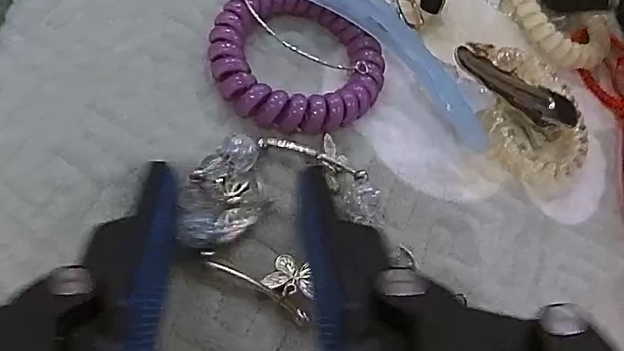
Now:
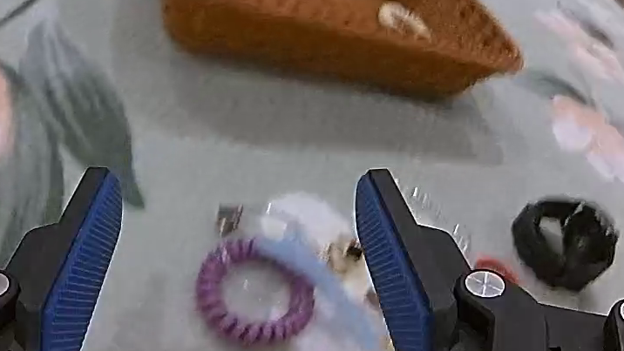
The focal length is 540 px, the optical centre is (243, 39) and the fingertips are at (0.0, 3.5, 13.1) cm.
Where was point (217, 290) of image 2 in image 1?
[240, 52]
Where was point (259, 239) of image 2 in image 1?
out of view
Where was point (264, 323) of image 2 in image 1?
[312, 99]
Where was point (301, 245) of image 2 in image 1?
out of view
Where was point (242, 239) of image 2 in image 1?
out of view
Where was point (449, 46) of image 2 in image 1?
out of view
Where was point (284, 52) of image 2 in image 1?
out of view
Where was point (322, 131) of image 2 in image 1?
out of view
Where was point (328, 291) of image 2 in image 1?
[402, 51]
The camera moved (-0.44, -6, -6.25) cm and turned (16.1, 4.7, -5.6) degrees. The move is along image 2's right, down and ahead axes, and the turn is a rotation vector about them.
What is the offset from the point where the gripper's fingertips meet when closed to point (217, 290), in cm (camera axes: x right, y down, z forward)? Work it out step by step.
Match in image 1: (240, 52)
Lens distortion: too large to triangulate
Estimated depth ≈ 20.7 cm
Right of the camera ≈ -1.1 cm
Down from the camera ≈ 10.4 cm
Offset = (right, down, depth) - fingertips = (-1.1, 10.4, 20.7) - (0.0, 3.5, 13.1) = (-1.1, 6.9, 7.6) cm
Between the fingers? no
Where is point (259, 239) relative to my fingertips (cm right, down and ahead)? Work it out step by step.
Match in image 1: out of view, so can't triangulate
Estimated depth ≈ 23.0 cm
Right of the camera ≈ 0.7 cm
Down from the camera ≈ 8.9 cm
Offset = (right, down, depth) - fingertips = (0.7, 8.9, 23.0) - (0.0, 3.5, 13.1) = (0.7, 5.4, 9.9) cm
Between the fingers? no
